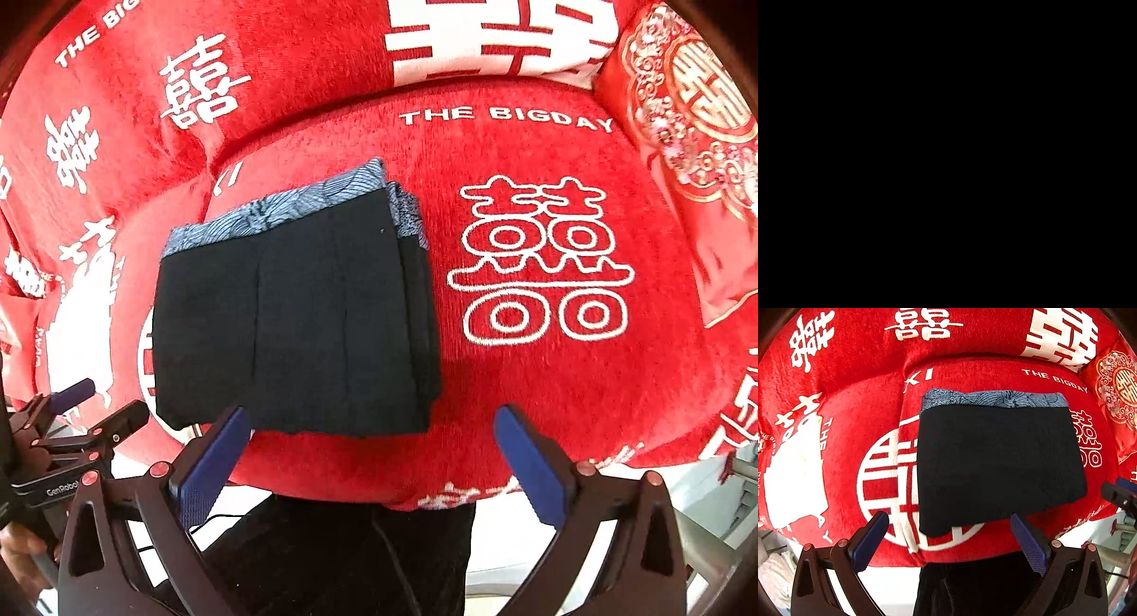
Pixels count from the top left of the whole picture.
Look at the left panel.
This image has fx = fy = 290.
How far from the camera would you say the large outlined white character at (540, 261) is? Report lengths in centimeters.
21.0 cm
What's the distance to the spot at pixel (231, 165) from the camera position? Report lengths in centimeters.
36.6 cm
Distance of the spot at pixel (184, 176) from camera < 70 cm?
yes
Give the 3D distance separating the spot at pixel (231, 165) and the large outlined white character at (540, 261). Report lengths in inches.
17.1 in
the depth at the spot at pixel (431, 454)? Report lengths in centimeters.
21.5 cm
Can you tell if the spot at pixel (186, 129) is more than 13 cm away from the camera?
yes
